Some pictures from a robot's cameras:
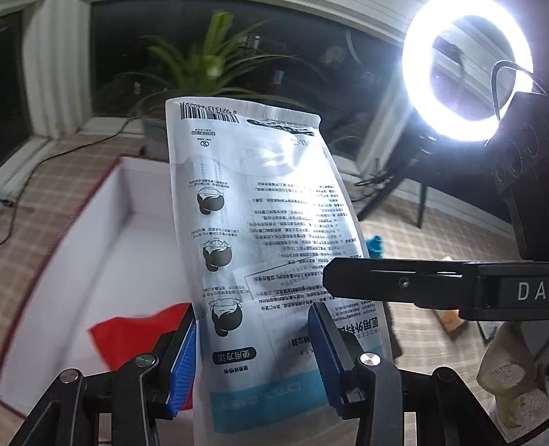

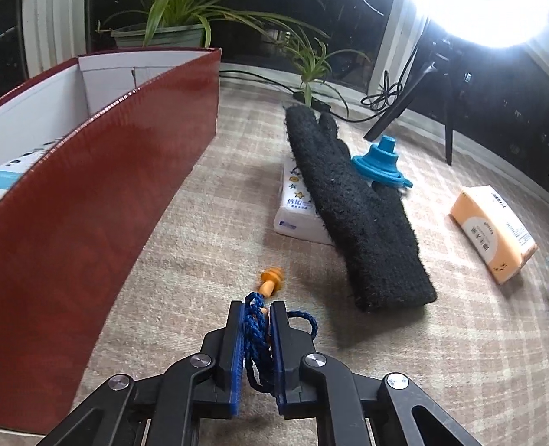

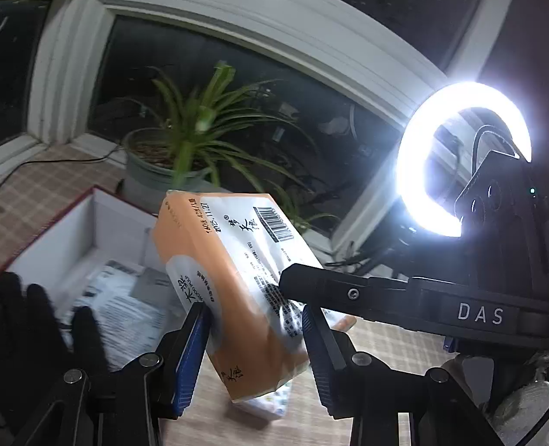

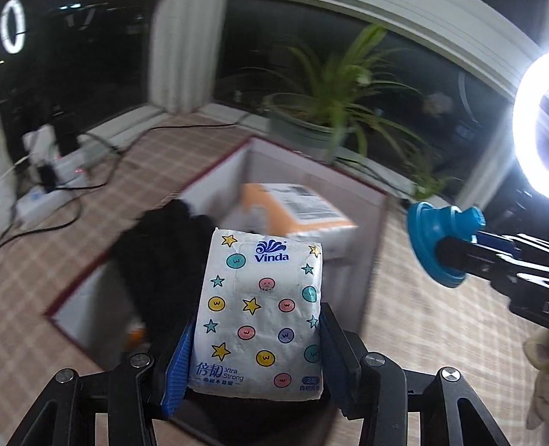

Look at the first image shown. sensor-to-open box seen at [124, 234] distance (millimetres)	311
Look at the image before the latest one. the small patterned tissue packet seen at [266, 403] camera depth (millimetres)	232
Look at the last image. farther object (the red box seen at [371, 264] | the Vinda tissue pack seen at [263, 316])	red box
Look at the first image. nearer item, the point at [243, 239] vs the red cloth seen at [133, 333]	point at [243, 239]
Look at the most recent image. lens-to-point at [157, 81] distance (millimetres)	497
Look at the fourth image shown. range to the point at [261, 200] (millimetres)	273
